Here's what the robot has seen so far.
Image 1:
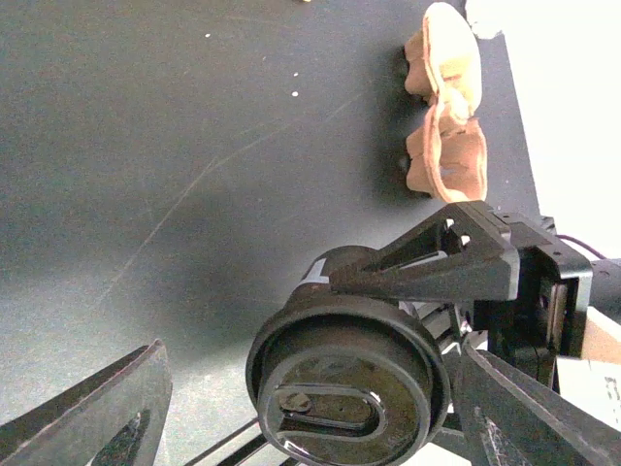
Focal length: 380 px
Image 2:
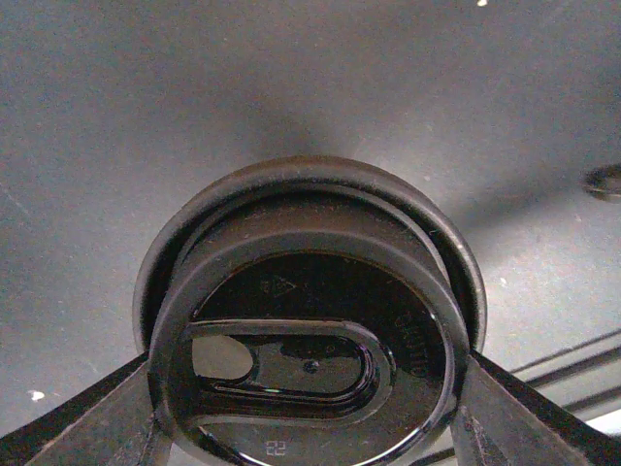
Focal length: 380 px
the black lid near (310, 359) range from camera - 0.089 m
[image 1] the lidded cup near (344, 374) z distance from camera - 0.152 m
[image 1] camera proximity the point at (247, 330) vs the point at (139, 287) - the point at (139, 287)
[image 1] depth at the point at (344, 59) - 0.356 m
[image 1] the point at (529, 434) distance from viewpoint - 0.064 m
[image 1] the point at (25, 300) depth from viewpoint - 0.185 m
